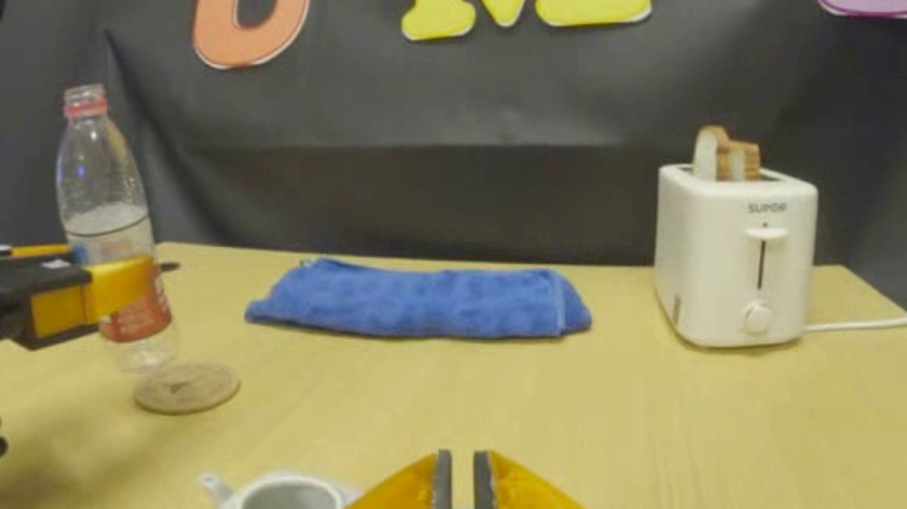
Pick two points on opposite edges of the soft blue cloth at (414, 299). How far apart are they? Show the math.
True span ≈ 34.1 cm
Endpoints: (269, 292), (587, 309)
Span in the image = √((587 − 269)² + (309 − 292)²) = 318 px
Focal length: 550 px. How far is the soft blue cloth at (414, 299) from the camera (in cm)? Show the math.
Depth = focal length × true span / span in the image = 550 × 34.1 / 318 = 59.0 cm
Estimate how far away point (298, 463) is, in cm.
30.7
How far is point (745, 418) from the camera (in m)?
0.332
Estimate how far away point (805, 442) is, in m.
0.287
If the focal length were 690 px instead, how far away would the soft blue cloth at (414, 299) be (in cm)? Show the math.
Depth = focal length × true span / span in the image = 690 × 34.1 / 318 = 74.0 cm
